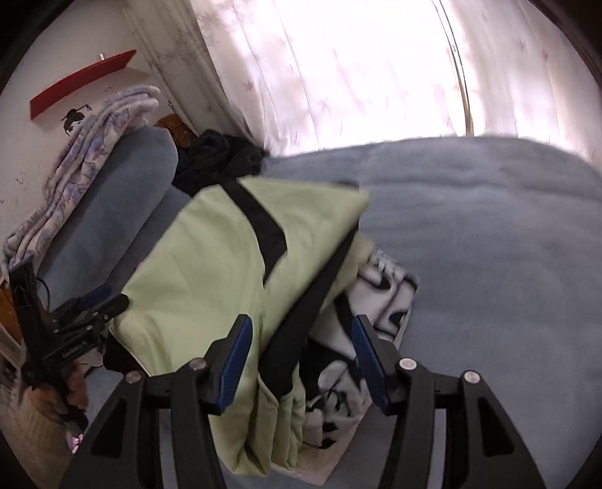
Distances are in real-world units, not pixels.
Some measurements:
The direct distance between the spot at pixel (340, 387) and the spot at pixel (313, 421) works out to 33 mm.
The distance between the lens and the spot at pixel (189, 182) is 858 mm.
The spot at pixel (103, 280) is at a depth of 439 mm.
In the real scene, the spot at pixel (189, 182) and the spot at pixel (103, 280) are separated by 569 mm, point to point.
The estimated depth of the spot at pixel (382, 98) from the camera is 689 mm.
